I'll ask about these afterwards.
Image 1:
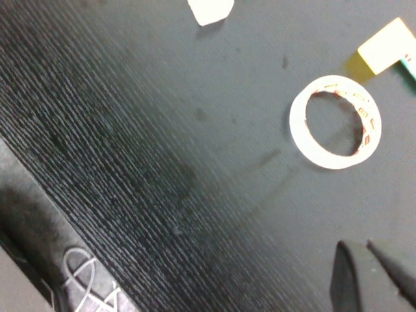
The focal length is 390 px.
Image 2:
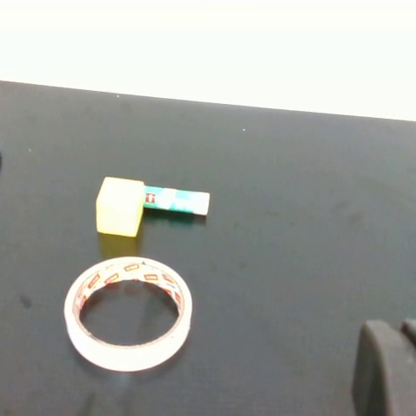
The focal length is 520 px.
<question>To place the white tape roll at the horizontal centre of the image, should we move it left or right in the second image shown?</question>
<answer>right</answer>
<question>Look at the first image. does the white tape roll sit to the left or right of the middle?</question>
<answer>right</answer>
